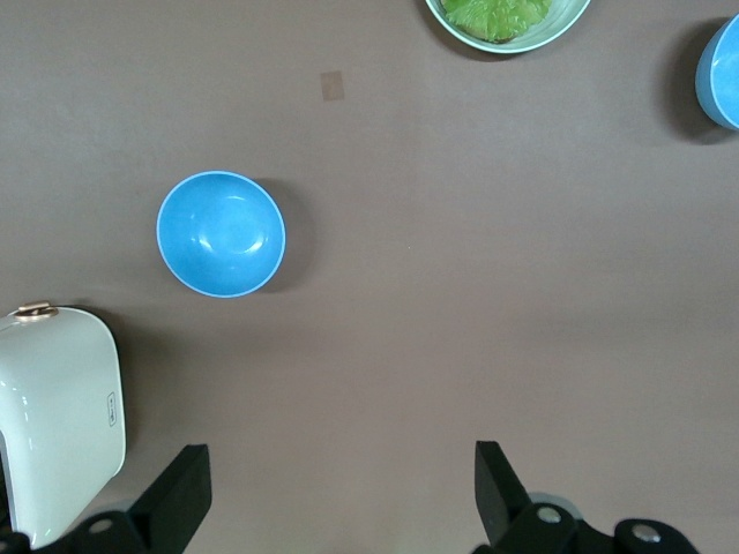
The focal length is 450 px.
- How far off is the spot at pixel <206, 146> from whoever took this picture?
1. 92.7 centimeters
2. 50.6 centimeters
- 2. 50.6 centimeters
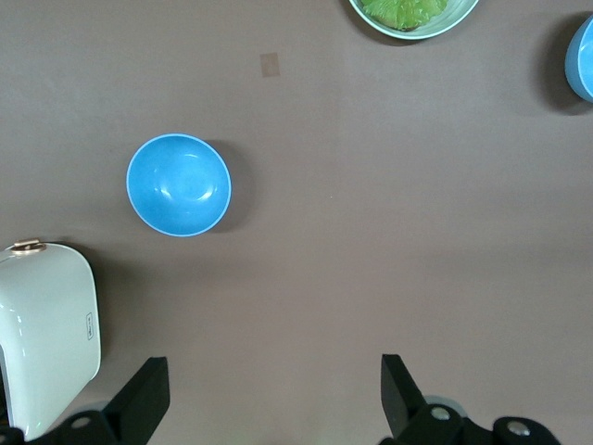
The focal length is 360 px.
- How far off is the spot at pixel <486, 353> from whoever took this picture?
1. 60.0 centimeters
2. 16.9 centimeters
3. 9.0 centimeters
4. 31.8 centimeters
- 1. 60.0 centimeters
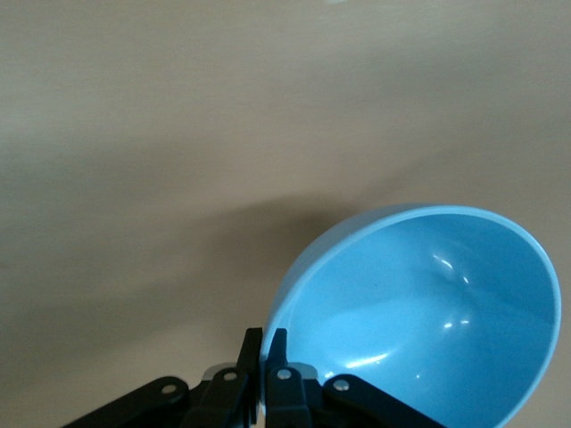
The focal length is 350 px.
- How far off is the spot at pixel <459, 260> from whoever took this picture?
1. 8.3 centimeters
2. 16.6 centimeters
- 2. 16.6 centimeters
